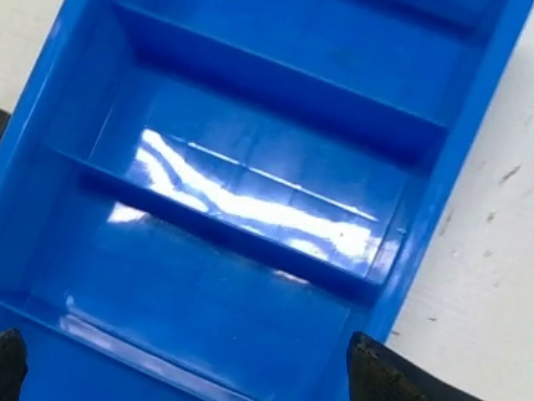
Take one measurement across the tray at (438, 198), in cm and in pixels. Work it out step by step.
True size ≈ 19.6 cm
Edge pixels: (11, 121), (405, 295)
Size in the image = √((405 - 11)² + (295 - 121)²) = 431 px
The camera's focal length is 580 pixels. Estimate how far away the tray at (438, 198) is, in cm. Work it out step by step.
Depth = focal length · true size / size in the image = 580 · 19.6 / 431 = 26.4 cm
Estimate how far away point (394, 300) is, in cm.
24.5
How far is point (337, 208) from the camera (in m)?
0.330
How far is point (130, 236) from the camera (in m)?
0.344
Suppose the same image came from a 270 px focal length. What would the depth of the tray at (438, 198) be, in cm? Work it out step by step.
Depth = focal length · true size / size in the image = 270 · 19.6 / 431 = 12.3 cm
